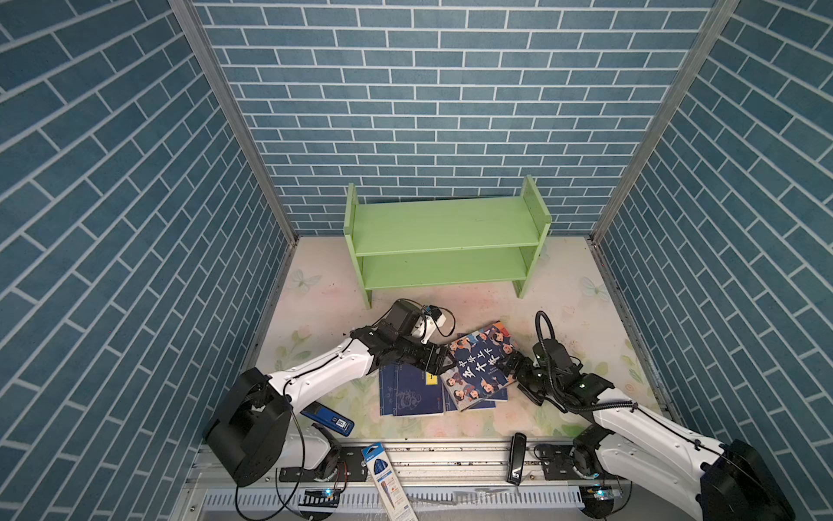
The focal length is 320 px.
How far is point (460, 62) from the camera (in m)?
0.820
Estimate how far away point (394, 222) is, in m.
0.901
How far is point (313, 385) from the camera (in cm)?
48.4
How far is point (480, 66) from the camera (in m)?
0.822
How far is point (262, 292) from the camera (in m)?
1.081
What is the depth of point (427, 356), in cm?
72.6
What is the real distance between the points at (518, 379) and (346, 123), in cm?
84.9
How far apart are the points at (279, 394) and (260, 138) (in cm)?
84.7
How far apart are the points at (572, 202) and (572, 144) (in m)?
0.240
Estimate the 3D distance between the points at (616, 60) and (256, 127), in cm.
101.2
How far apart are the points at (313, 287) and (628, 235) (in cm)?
109.2
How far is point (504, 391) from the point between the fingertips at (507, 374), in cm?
4.4
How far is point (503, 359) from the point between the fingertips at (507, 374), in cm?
6.5
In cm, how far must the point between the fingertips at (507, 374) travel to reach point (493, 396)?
7.2
